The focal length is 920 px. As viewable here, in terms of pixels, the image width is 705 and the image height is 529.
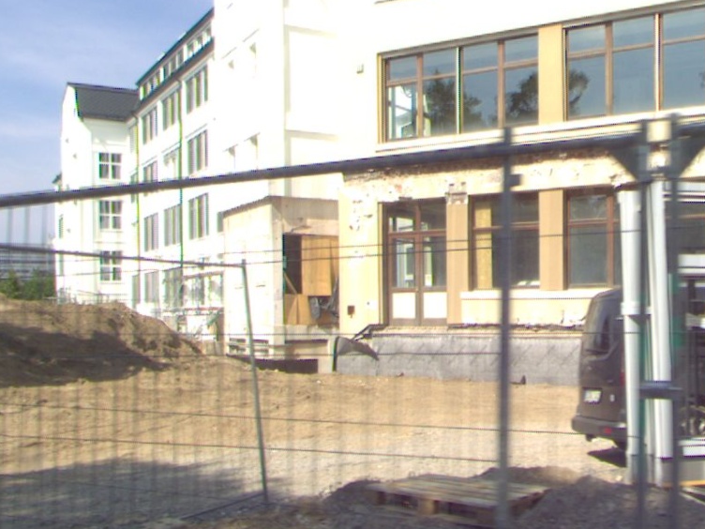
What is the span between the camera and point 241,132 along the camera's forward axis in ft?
140

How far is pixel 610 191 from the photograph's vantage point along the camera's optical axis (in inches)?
917

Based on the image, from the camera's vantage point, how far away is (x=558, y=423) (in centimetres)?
1311

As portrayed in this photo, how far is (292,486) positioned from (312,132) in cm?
3243

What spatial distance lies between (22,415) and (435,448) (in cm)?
656

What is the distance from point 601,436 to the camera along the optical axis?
8789 mm

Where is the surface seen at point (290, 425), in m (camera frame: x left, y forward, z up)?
(0.87, 13.44, -2.23)

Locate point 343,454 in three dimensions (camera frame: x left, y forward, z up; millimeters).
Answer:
(88, 10595, -2101)

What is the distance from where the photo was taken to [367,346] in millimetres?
27155

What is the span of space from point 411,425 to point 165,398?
5.67 meters

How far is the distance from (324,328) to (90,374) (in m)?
19.7

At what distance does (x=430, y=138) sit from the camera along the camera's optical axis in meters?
26.6

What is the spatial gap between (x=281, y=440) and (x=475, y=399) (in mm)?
4848

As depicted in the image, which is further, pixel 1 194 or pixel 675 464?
pixel 675 464

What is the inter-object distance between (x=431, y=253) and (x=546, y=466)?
22757 millimetres

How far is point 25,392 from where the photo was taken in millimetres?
17411

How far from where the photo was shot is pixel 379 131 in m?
27.6

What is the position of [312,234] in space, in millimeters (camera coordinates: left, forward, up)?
(1576, 40307, 1231)

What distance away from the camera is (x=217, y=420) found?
13.9m

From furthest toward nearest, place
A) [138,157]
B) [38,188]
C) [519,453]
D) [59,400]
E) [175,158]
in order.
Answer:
[138,157], [175,158], [59,400], [519,453], [38,188]

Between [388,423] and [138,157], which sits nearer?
[388,423]

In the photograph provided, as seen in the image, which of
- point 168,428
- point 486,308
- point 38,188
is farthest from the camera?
point 486,308

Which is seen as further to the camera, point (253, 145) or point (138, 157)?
point (138, 157)
